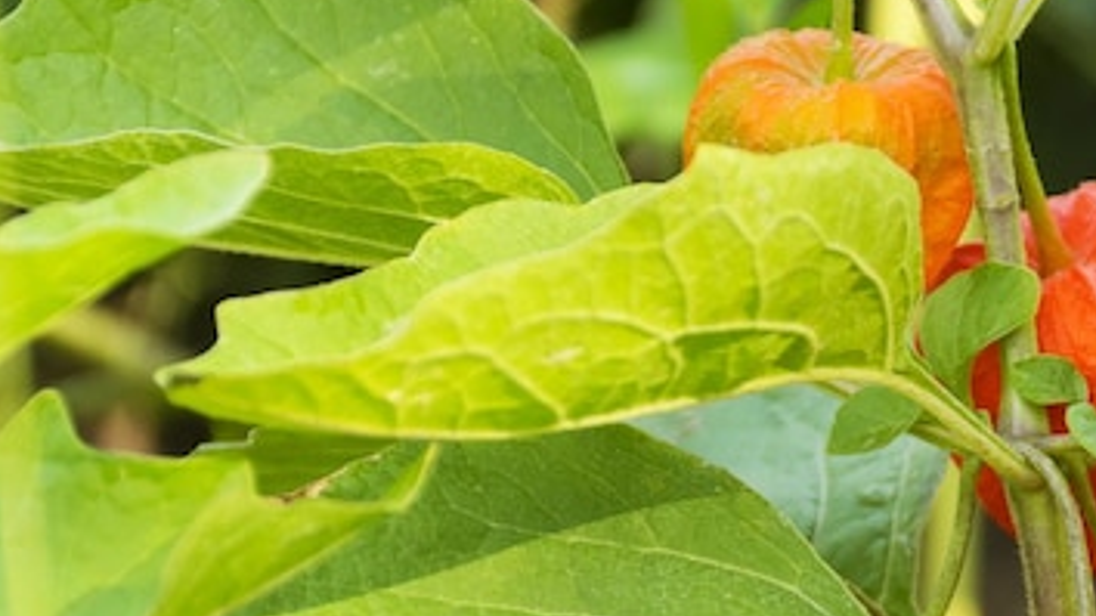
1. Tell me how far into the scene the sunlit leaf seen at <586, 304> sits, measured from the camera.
490 millimetres
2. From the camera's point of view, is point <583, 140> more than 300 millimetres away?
yes
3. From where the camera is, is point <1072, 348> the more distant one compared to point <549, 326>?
yes
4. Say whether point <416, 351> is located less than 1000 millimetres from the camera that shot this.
yes
